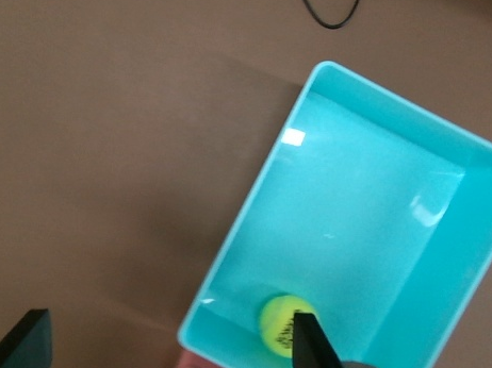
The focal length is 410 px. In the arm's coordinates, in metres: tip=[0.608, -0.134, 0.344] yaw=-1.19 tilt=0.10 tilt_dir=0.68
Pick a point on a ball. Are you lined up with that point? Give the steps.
Ball: pixel (277, 317)
Spot straight below the gripper: (199, 214)
Error right in the image ≈ 0.087 m
Error up in the image ≈ -0.111 m
Image right, in the arm's axes = (cos(yaw), sin(yaw)) = (cos(-1.19), sin(-1.19)) = (0.372, -0.928)
Image up, in the arm's axes = (-sin(yaw), cos(yaw)) = (0.928, 0.372)
Move = error right × image right + error up × image up = 0.087 × (0.372, -0.928) + (-0.111) × (0.928, 0.372) = (-0.071, -0.122) m
Target = tip + move = (0.608, -0.134) + (-0.071, -0.122) = (0.537, -0.256) m
Length of the move = √((-0.071)² + (-0.122)²) = 0.141 m
Lined up (within 0.02 m)? 0.141 ≥ 0.02, so no
